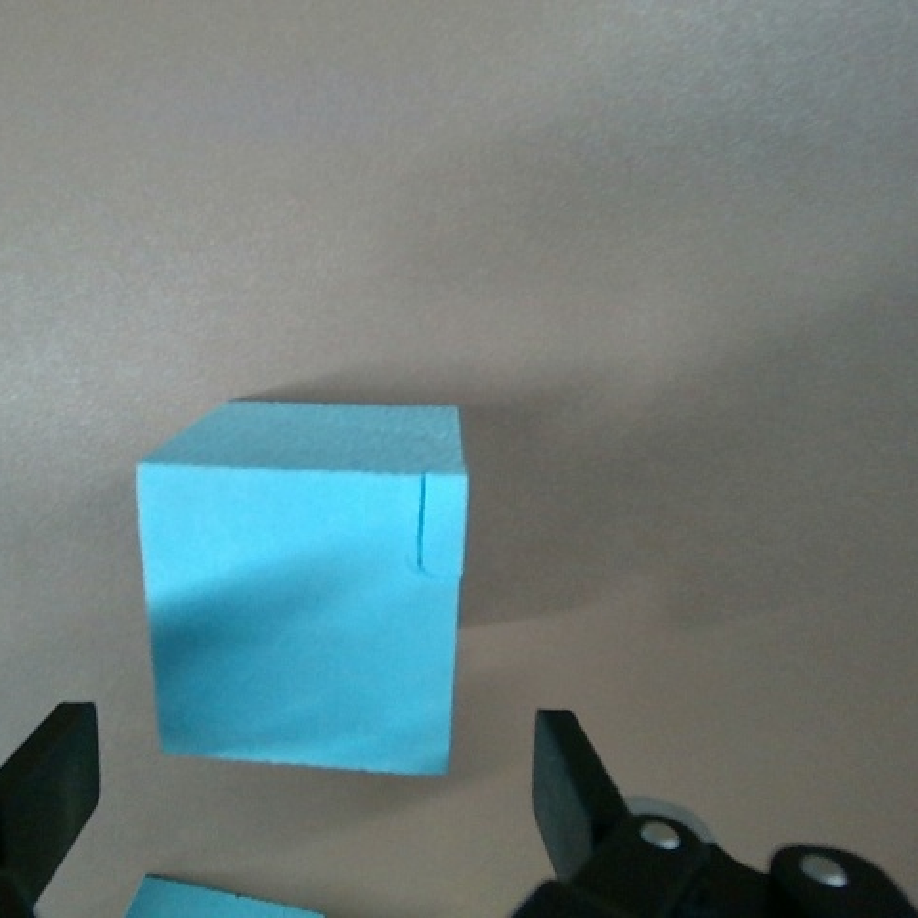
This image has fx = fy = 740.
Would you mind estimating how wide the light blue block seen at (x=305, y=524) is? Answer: approx. 58mm
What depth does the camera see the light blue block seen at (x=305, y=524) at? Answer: approx. 132mm
